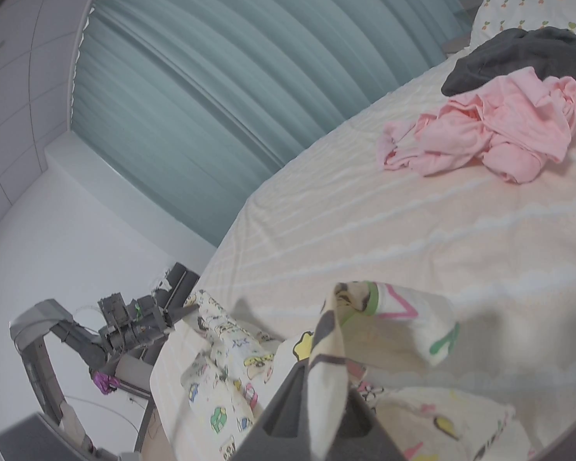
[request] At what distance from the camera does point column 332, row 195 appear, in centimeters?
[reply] 48.4 centimeters
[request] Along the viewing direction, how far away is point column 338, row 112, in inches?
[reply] 46.7 inches
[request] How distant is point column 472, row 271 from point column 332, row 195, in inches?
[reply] 14.6 inches
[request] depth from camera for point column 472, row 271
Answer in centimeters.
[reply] 13.9 centimeters
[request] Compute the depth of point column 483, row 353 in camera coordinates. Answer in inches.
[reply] 3.6 inches
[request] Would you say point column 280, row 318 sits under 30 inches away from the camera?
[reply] Yep
